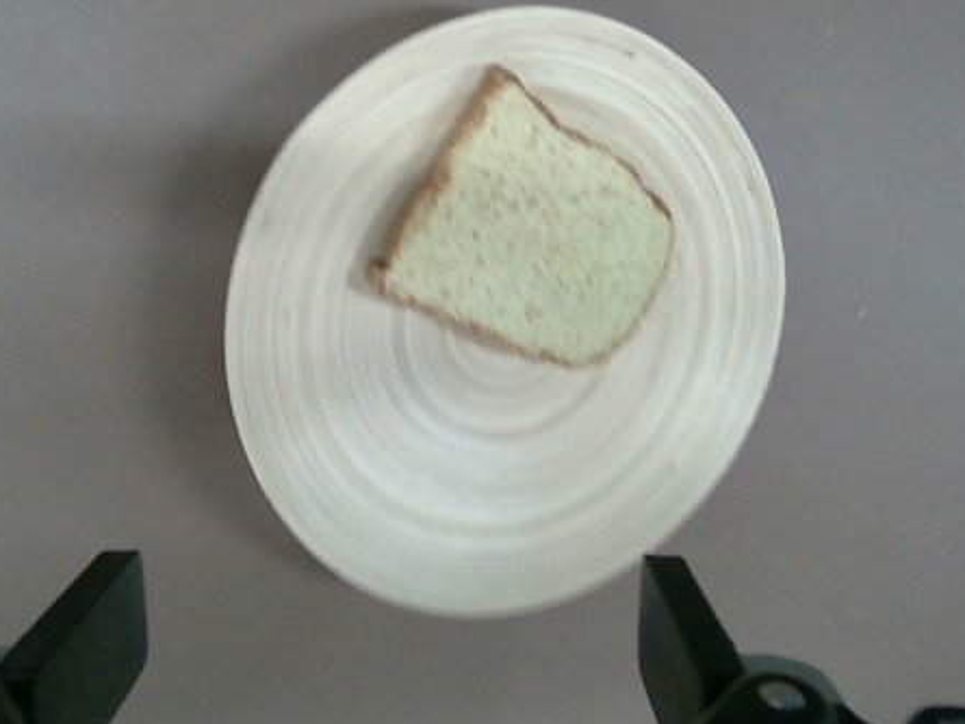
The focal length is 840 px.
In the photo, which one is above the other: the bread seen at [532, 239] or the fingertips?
The bread seen at [532, 239] appears above the fingertips in the photo.
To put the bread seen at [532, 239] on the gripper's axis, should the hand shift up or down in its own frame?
You'd move up.
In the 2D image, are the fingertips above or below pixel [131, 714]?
In the 2D image, the fingertips are above pixel [131, 714].
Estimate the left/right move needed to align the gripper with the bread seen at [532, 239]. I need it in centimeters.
Probably 5.3 cm right.
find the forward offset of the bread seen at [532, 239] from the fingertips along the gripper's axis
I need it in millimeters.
Still 255 mm.
